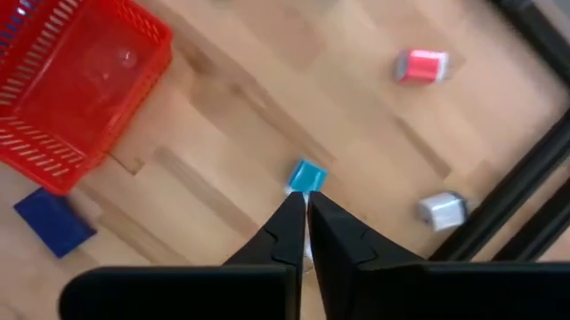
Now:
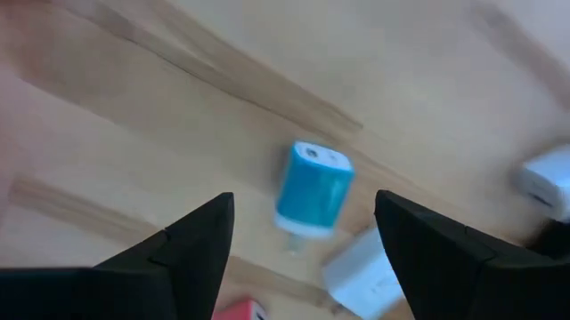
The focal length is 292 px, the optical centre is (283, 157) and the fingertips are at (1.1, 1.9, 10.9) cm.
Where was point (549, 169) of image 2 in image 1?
[429, 203]
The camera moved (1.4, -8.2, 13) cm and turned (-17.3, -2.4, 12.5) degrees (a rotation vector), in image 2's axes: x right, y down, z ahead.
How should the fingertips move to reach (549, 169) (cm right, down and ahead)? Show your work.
Match in image 1: (429, 203)
Lens distortion: small
Without the rotation = (429, 203) rotated by (17.3, 2.4, -12.5) degrees = (444, 79)
Parallax in x = 444 - 549 = -105 px
Pixels from centre = 444 - 283 = 161 px
Depth = (focal length * move right - pixels from centre * move ahead) / parallax = (292 * 1.4 - 161 * 13) / (-105) = (408.8 - 2093) / (-105) = -1684.2 / (-105) = 16.0 cm
Right of the camera ~ 14.8 cm
Down from the camera ~ 0.7 cm
Offset = (right, down, depth) - fingertips = (14.8, 0.7, 16.0) - (1.1, 1.9, 10.9) = (13.7, -1.2, 5.1) cm
Between the fingers? no
